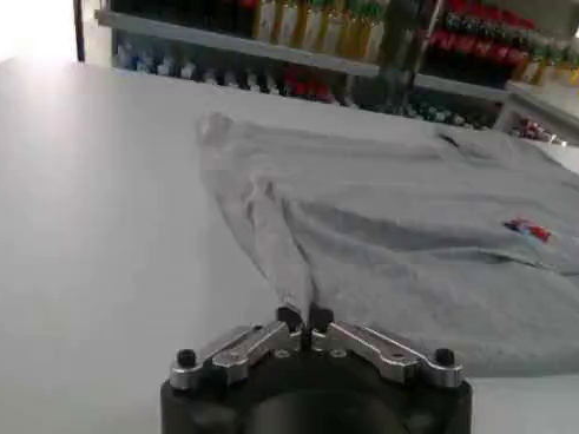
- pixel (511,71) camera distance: 128 centimeters
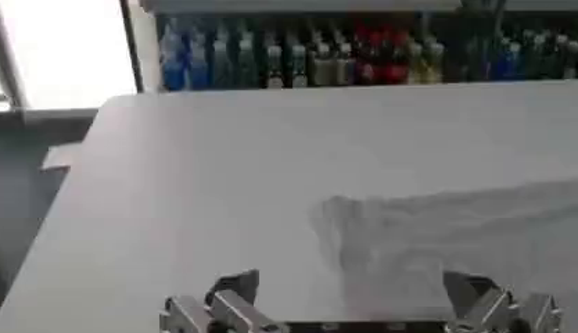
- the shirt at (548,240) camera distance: 36 centimeters
